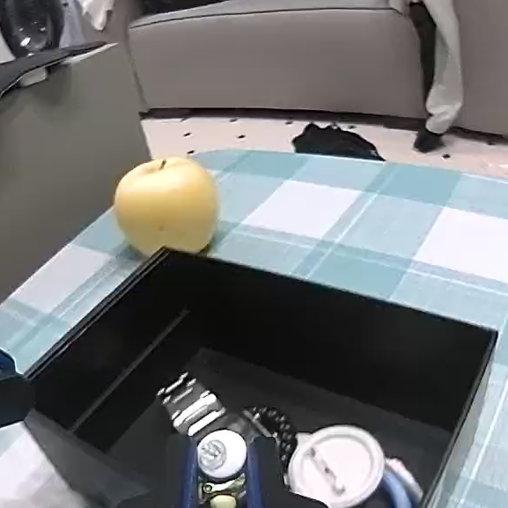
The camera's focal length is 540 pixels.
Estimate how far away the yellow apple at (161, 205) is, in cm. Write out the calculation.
True size ≈ 7.6 cm
Edges: (111, 209), (219, 202)
Size in the image = √((219 − 111)² + (209 − 202)²) = 108 px
Distance from the camera = focal length × true size / size in the image = 540 × 7.6 / 108 = 38.0 cm
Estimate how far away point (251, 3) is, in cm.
133.9
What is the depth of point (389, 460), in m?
0.220
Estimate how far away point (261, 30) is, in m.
1.288
